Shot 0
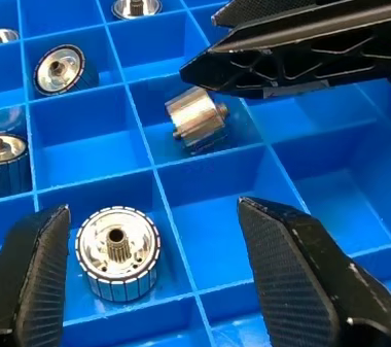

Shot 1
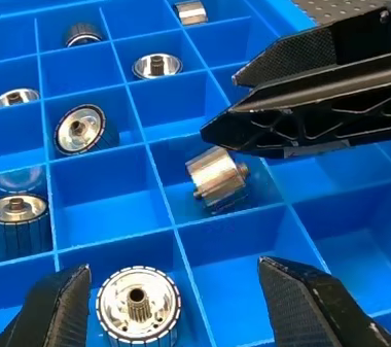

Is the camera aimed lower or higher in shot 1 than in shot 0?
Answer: Higher.
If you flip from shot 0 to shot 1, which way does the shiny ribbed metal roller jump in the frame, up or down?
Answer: Down.
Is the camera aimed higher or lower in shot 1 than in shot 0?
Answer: Higher.
